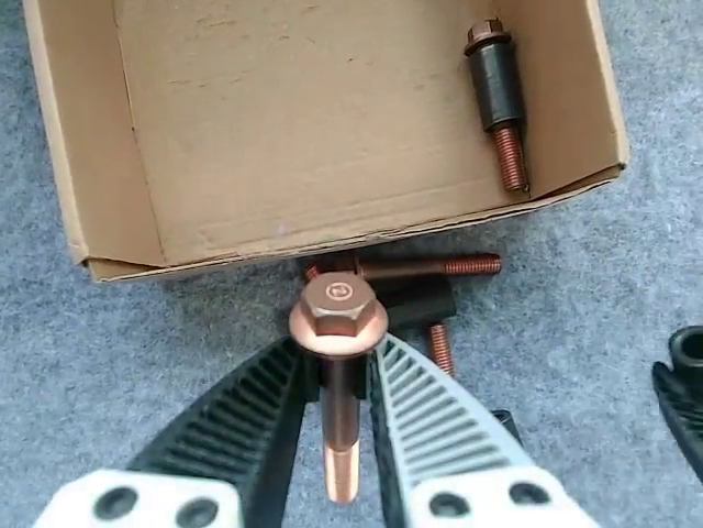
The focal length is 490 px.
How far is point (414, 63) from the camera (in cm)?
22.1
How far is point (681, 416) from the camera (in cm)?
14.7
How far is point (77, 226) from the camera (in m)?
0.15
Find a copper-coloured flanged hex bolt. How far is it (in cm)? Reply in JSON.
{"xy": [338, 319], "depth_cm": 10.7}
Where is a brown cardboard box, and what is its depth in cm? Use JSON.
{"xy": [275, 121], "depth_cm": 22.0}
